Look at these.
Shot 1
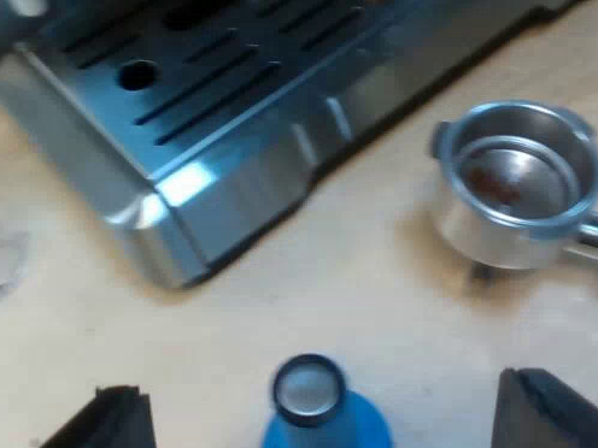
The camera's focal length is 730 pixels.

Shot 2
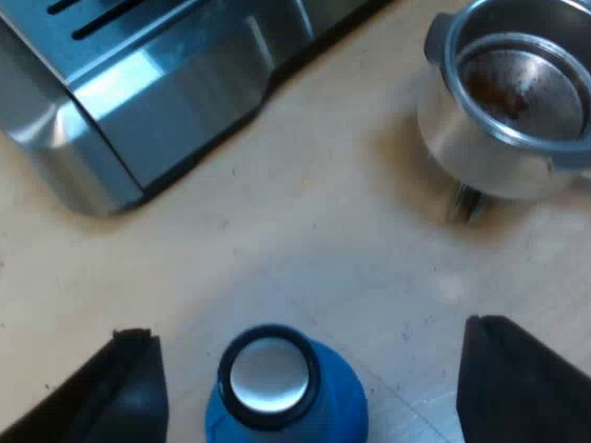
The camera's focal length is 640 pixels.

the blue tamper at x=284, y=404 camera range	14.0 cm
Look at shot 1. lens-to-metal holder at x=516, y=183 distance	28.8 cm
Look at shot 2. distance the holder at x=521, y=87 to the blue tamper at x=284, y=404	13.0 cm
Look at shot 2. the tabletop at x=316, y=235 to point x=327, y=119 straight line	5.2 cm
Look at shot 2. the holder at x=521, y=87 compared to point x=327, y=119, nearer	the holder at x=521, y=87
